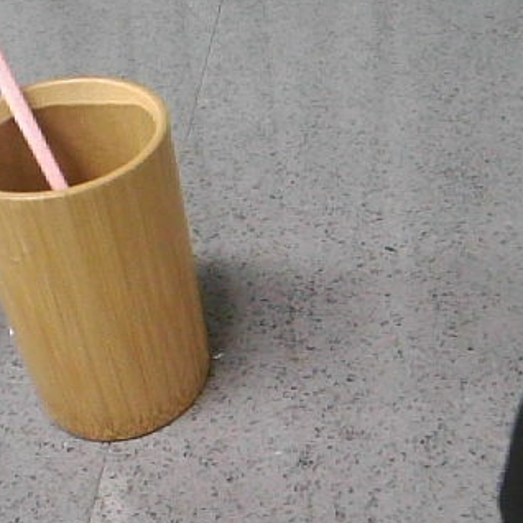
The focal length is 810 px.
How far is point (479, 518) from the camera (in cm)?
30.0
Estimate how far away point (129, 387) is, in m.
0.325
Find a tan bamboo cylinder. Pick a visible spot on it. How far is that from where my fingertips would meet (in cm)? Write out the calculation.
Where the fingertips would meet: pixel (235, 484), depth ≈ 11.7 cm
Tan bamboo cylinder: pixel (91, 263), depth ≈ 28.2 cm
Forward = object depth - fingertip depth = 28.2 - 11.7 = 16.5 cm
Right of the fingertips ≈ -4.6 cm
Down from the fingertips ≈ -3.1 cm
Straight-line distance = √(forward² + right² + down²) = √(16.5² + (-4.6)² + (-3.1)²) = 17.4 cm
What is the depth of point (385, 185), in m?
0.457
